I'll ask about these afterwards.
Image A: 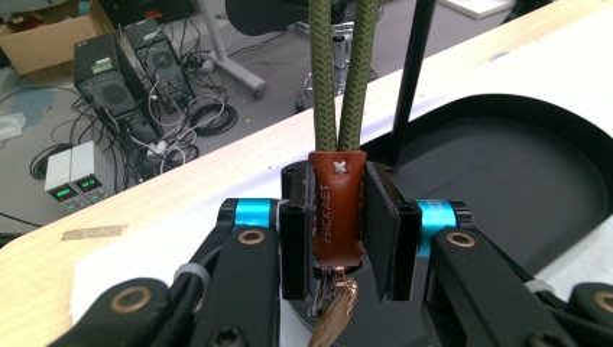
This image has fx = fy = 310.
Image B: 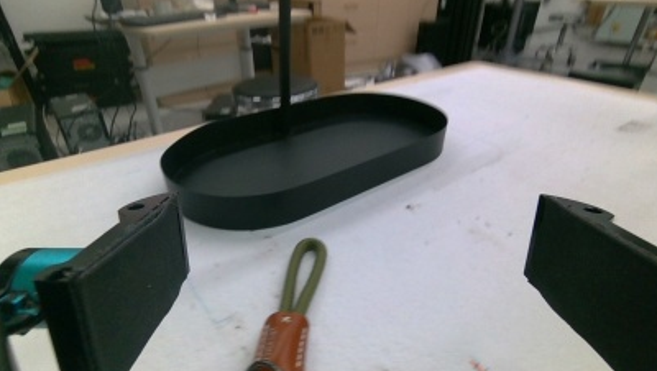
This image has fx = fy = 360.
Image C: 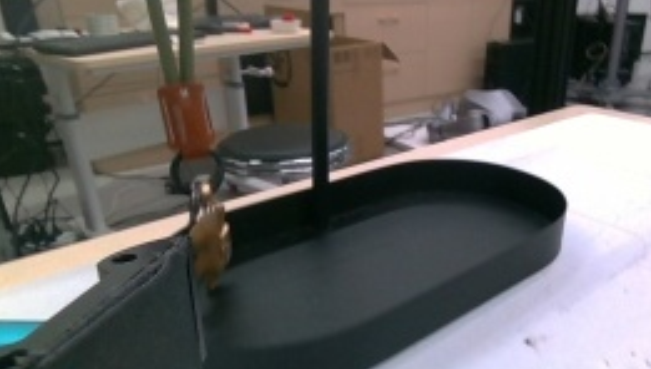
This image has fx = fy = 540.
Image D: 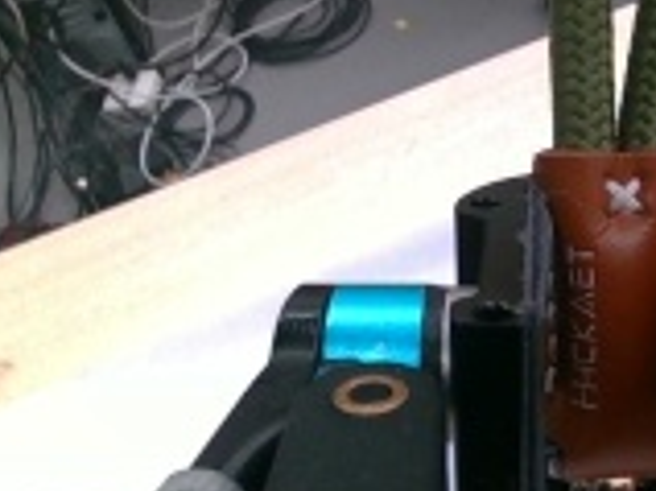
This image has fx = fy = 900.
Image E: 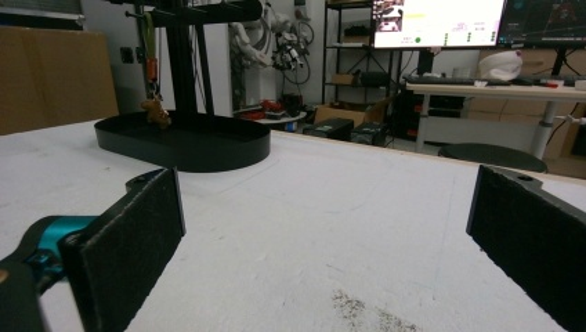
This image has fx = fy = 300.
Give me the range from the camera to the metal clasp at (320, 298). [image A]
Around 0.104 metres
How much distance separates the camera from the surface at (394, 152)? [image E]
Around 0.424 metres
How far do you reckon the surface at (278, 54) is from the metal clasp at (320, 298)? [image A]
Around 1.932 metres
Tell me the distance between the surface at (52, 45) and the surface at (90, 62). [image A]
Around 0.885 metres
